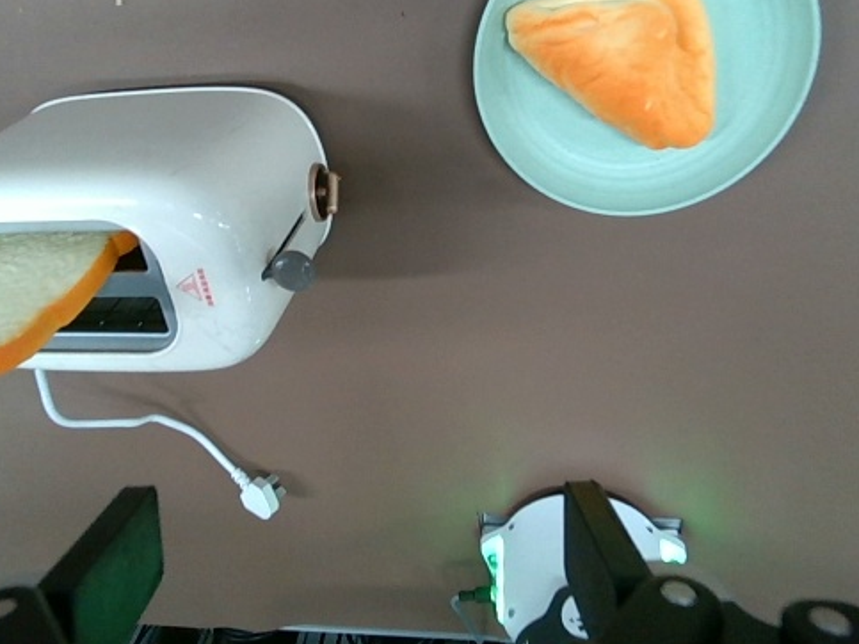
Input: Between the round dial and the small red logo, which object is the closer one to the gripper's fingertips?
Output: small red logo
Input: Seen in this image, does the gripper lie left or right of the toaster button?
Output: right
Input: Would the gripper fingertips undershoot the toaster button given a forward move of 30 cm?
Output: Nope
